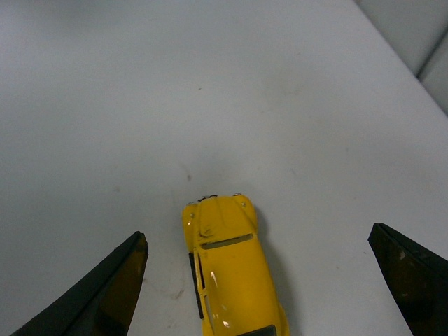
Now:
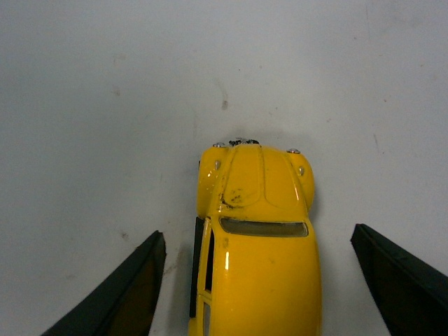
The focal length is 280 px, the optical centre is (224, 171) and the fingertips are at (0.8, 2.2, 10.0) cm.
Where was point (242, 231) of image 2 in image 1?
[215, 247]
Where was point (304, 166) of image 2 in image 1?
[245, 201]
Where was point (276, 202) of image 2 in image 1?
[232, 226]
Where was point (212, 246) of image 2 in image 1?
[201, 262]
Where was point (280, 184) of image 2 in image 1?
[232, 216]
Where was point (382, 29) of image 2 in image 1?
[278, 101]
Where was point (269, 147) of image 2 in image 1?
[222, 196]
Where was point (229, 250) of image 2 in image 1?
[208, 258]
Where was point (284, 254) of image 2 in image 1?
[240, 251]
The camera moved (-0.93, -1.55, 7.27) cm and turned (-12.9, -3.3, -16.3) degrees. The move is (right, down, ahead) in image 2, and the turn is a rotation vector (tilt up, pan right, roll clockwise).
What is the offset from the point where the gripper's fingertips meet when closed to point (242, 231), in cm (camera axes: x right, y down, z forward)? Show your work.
Same point in image 1: (215, 247)
Lens distortion: small
Without the rotation = (215, 247) rotated by (12.9, 3.3, 16.3) degrees = (220, 180)
Shift in y = 180 - 231 = -51 px
Pixels from centre = 180 - 171 = 9 px
Depth = (focal length * move down - pixels from centre * move ahead) / shift = (280 * (-1.55) - 9 * 7.27) / (-51) = (-434 - 65.43) / (-51) = -499.43 / (-51) = 9.8 cm
Right of the camera = (x - centre x) * depth / focal length = (242 - 224) * 9.8 / 280 = 0.6 cm
Down from the camera = (y - centre y) * depth / focal length = (231 - 171) * 9.8 / 280 = 2.1 cm
Offset = (right, down, depth) - fingertips = (0.6, 2.1, 9.8) - (0.8, 2.2, 10.0) = (-0.2, -0.1, -0.2) cm
Between the fingers? yes
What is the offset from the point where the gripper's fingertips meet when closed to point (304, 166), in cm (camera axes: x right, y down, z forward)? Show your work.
Same point in image 1: (245, 201)
Lens distortion: small
Without the rotation = (245, 201) rotated by (12.9, 3.3, 16.3) degrees = (261, 146)
Shift in x = 261 - 304 = -43 px
Pixels from centre = 261 - 224 = 37 px
Depth = (focal length * move right - pixels from centre * move ahead) / shift = (280 * (-0.93) - 37 * 7.27) / (-43) = (-260.4 - 268.99) / (-43) = -529.39 / (-43) = 12.3 cm
Right of the camera = (x - centre x) * depth / focal length = (304 - 224) * 12.3 / 280 = 3.5 cm
Down from the camera = (y - centre y) * depth / focal length = (166 - 171) * 12.3 / 280 = -0.2 cm
Offset = (right, down, depth) - fingertips = (3.5, -0.2, 12.3) - (0.8, 2.2, 10.0) = (2.7, -2.4, 2.3) cm
Between the fingers? no
